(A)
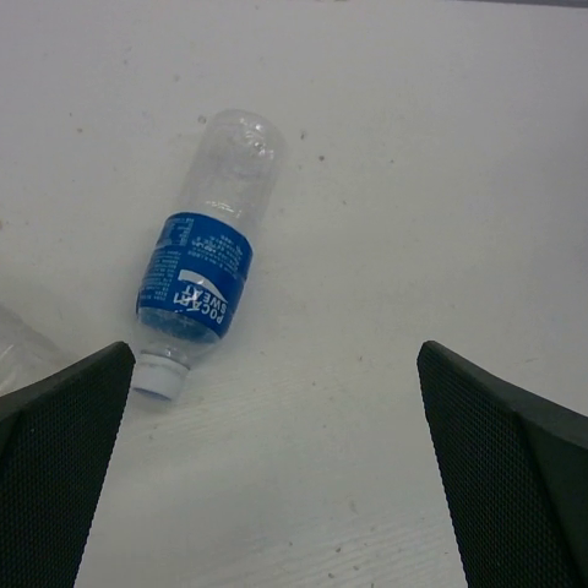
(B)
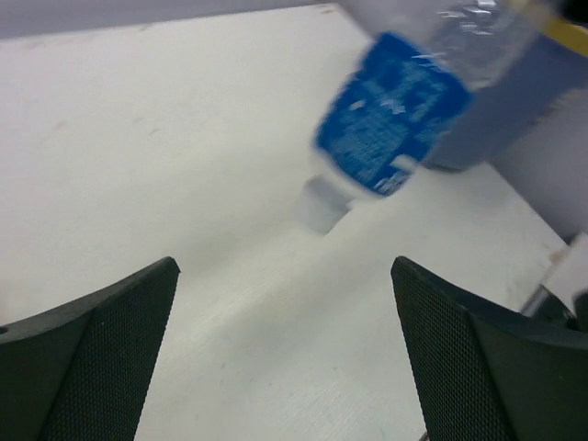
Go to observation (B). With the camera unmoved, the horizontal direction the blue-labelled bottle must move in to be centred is left.
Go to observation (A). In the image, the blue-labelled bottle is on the left.
